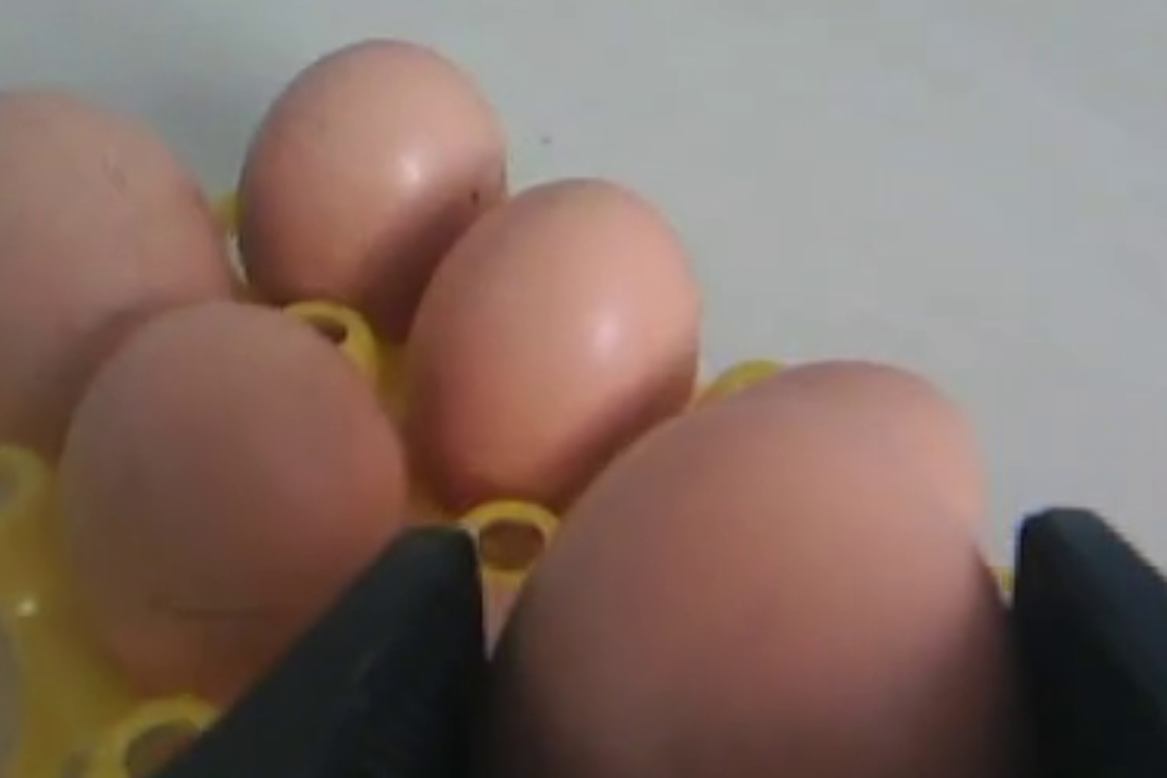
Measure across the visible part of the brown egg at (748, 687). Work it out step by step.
Physical size ≈ 3.7 cm
Edge pixels: (490, 687), (1016, 687)
Apparent size = 1016 - 490 = 526 px
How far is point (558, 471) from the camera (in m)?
0.211
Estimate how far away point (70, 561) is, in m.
0.193
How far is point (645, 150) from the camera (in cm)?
34.3
